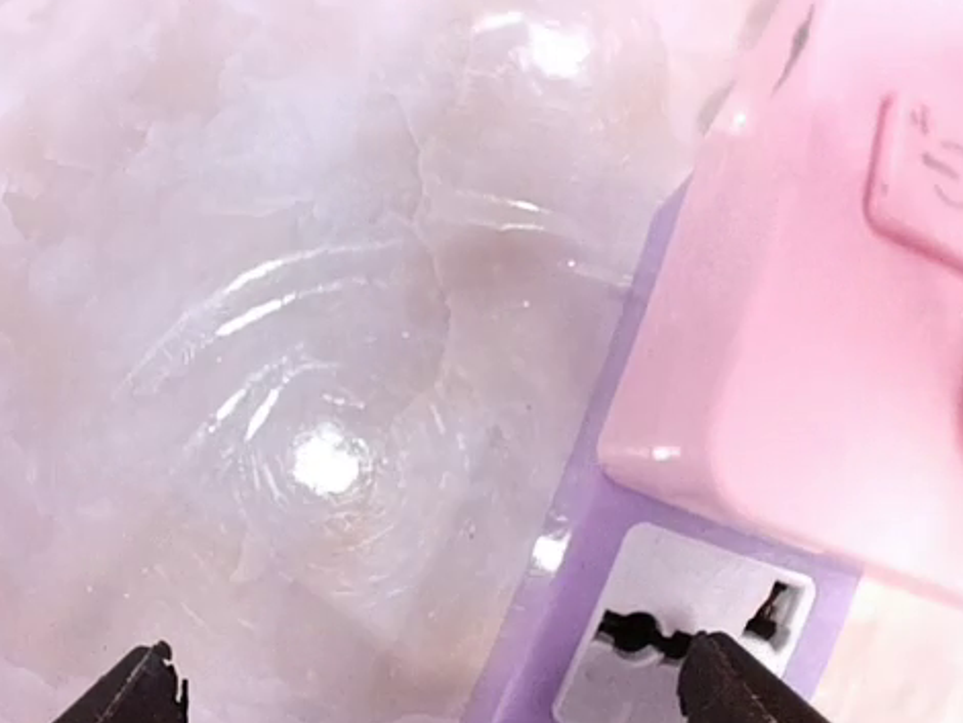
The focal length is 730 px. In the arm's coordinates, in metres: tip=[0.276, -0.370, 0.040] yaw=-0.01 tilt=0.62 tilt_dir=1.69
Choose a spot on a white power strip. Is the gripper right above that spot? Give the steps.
White power strip: pixel (693, 584)
Where the gripper would land: (445, 623)
Gap right in the image ≈ 0.040 m
Gap up in the image ≈ 0.012 m
Image right, in the arm's axes = (cos(yaw), sin(yaw)) = (cos(-0.01), sin(-0.01)) = (1.000, -0.010)
Image up, in the arm's axes = (-sin(yaw), cos(yaw)) = (0.010, 1.000)
Move = gap right · image right + gap up · image up = 0.040 · (1.000, -0.010) + 0.012 · (0.010, 1.000) = (0.040, 0.012) m
New position = tip + move = (0.276, -0.370) + (0.040, 0.012) = (0.316, -0.358) m
Distance to move = √(0.040² + 0.012²) = 0.042 m
Lined up (within 0.02 m)? 0.042 ≥ 0.02, so no
